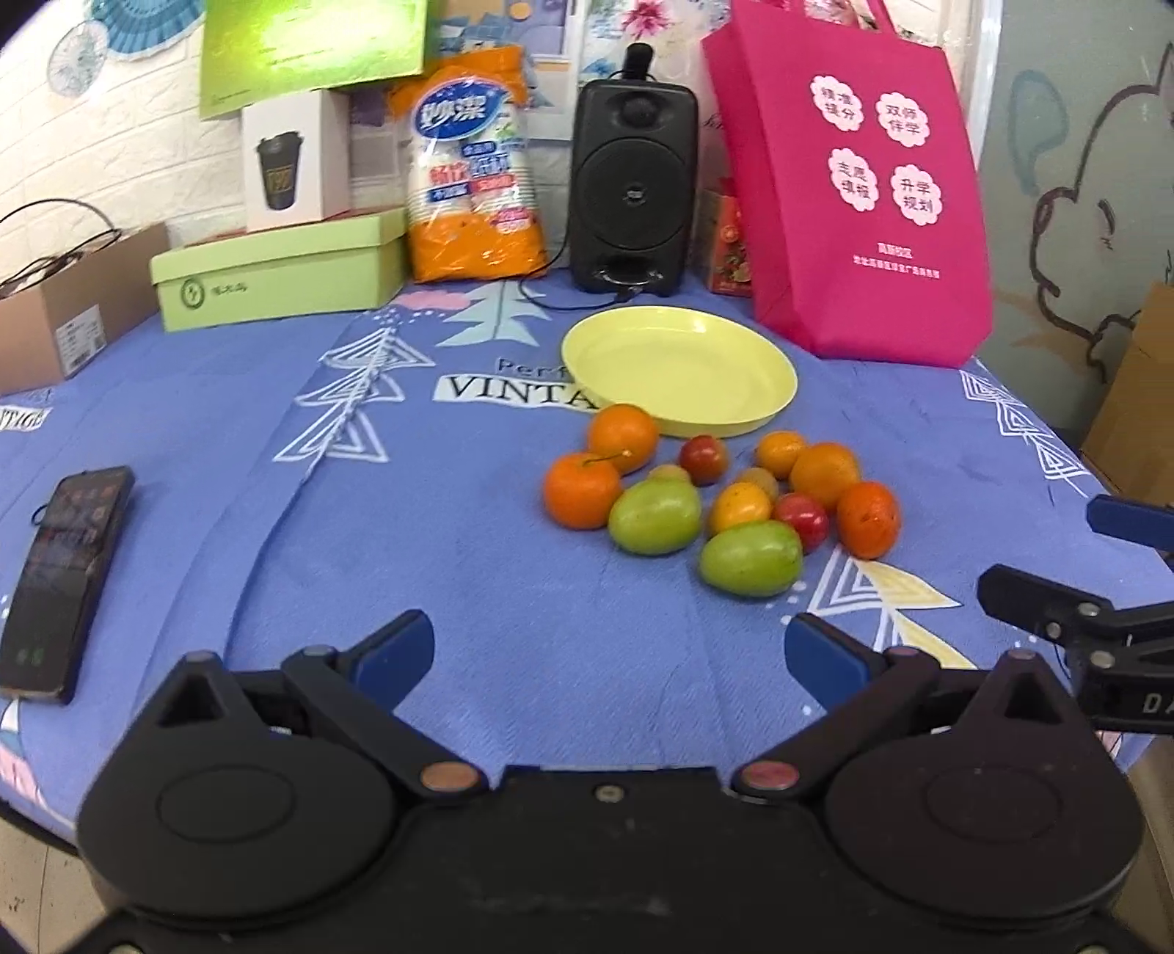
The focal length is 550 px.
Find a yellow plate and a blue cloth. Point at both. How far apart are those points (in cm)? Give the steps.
Yellow plate: at (698, 372), depth ≈ 43.6 cm
Blue cloth: at (336, 475), depth ≈ 29.9 cm
Gap in the image plane ≈ 25.1 cm
Depth gap = 43.6 − 29.9 = 13.7 cm
Total distance = √(gap in the image plane² + depth gap²) = √(25.1² + 13.7²) = 28.6 cm
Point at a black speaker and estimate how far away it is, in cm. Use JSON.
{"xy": [633, 153], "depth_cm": 46.5}
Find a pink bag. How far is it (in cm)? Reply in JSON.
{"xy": [845, 130], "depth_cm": 44.8}
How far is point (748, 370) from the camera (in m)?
0.44
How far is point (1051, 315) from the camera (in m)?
0.74
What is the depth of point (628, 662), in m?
0.22
